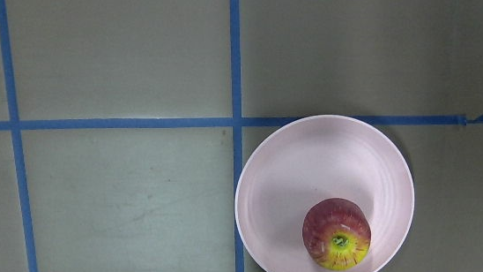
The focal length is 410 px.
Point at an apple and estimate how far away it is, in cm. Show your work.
Position in the image: (337, 231)
Edges: (320, 202), (352, 266)
Span in pixels = sqrt((352 - 320)^2 + (266 - 202)^2) = 72 px
Real span ≈ 7.3 cm
Distance = focal length * real span / span in pixels = 410 * 7.3 / 72 = 41.6 cm
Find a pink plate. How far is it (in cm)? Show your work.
Position in the image: (319, 158)
Edges: (235, 202), (413, 202)
Span in pixels = 413 - 235 = 178 px
Real span ≈ 19.9 cm
Distance = focal length * real span / span in pixels = 410 * 19.9 / 178 = 45.8 cm
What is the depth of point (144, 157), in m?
0.458
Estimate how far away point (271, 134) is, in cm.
45.9
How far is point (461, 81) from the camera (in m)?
0.456
